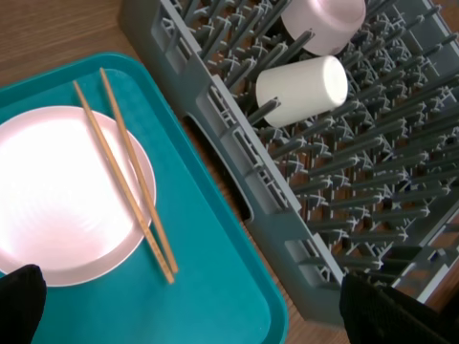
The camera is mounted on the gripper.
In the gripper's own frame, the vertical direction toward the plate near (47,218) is down.
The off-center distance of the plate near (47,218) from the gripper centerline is 15.3 cm to the left.
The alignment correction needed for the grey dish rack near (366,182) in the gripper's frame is 24.2 cm to the right and 13.0 cm down.
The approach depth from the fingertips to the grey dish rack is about 31.3 cm.
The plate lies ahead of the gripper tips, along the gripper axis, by 19.8 cm.
